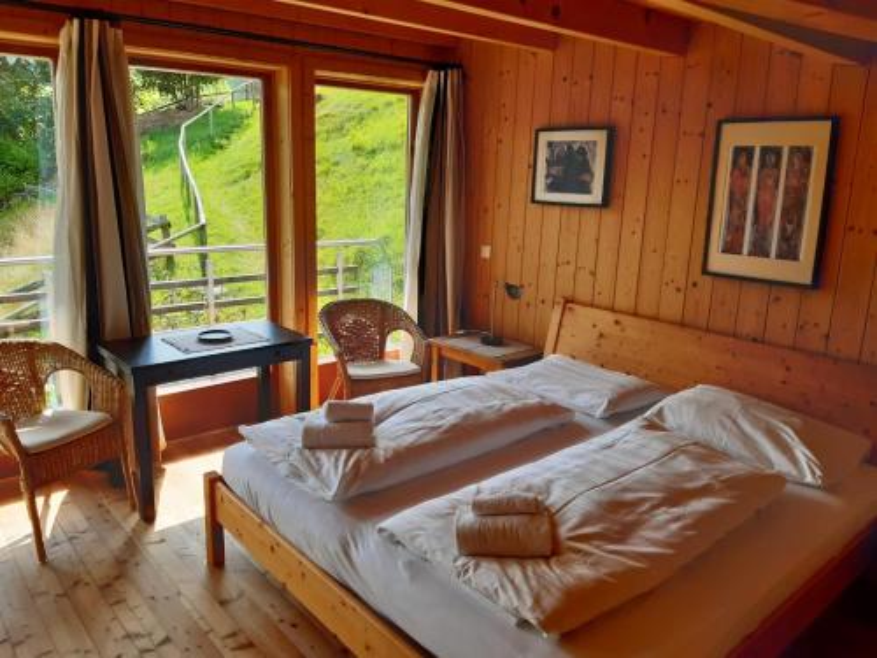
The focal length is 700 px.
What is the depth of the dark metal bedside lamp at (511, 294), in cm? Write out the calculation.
Edges: (509, 281), (495, 347)
Actual span ≈ 39.9 cm
Span in the image = √((509 − 495)² + (347 − 281)²) = 67 px
Distance = focal length × actual span ÷ span in the image = 700 × 39.9 ÷ 67 = 416.9 cm
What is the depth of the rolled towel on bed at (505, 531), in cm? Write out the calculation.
Edges: (454, 534), (556, 537)
Actual span ≈ 25.8 cm
Span in the image = √((556 − 454)² + (537 − 534)²) = 102 px
Distance = focal length × actual span ÷ span in the image = 700 × 25.8 ÷ 102 = 177.1 cm
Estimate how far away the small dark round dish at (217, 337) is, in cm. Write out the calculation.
Edges: (196, 336), (233, 336)
Actual span ≈ 17.8 cm
Span in the image = 233 − 196 = 37 px
Distance = focal length × actual span ÷ span in the image = 700 × 17.8 ÷ 37 = 336.8 cm
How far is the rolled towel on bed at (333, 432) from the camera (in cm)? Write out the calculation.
Edges: (301, 435), (374, 434)
Actual span ≈ 24.8 cm
Span in the image = √((374 − 301)² + (435 − 434)²) = 73 px
Distance = focal length × actual span ÷ span in the image = 700 × 24.8 ÷ 73 = 237.8 cm
